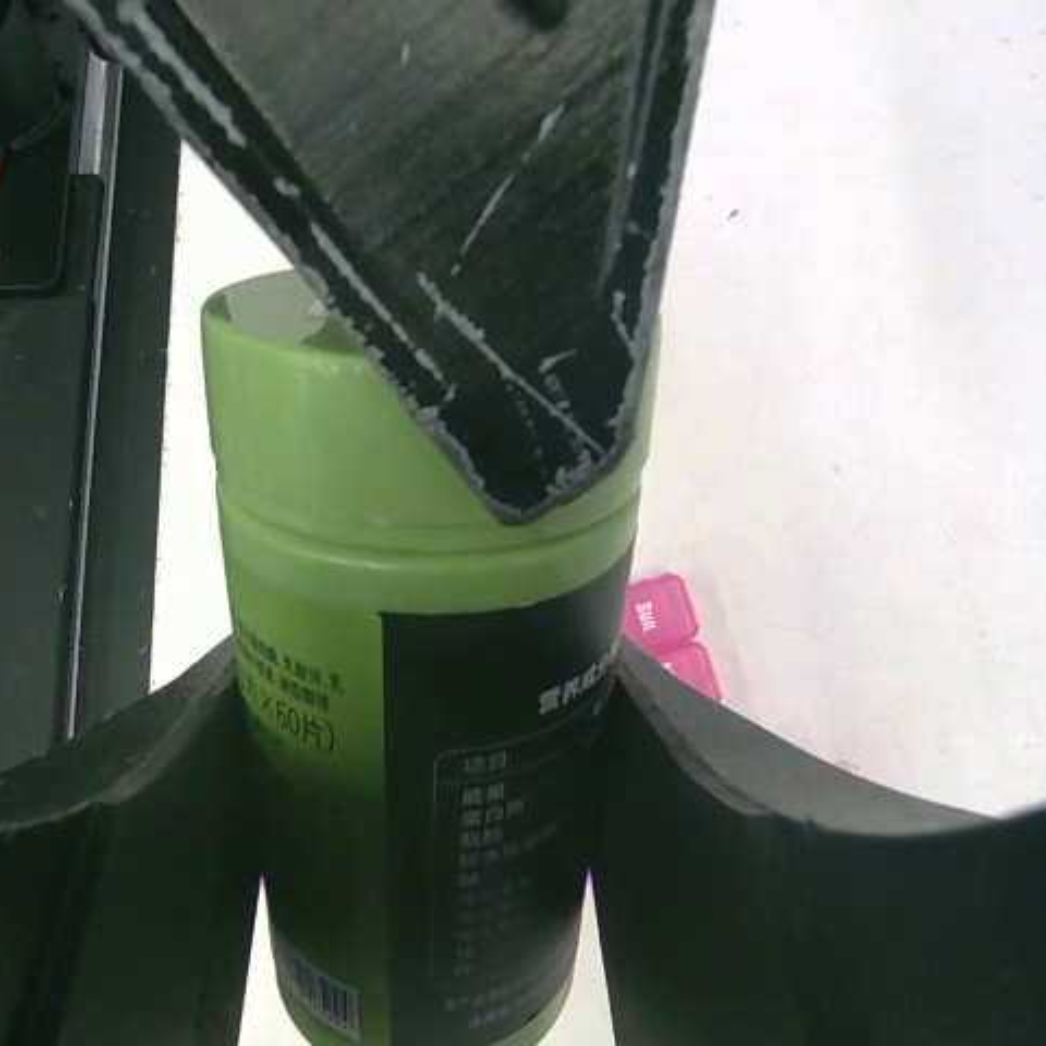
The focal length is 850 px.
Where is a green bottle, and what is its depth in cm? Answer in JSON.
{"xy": [308, 467], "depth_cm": 7.8}
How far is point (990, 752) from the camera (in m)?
0.355
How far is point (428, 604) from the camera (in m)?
0.083
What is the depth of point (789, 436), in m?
0.387
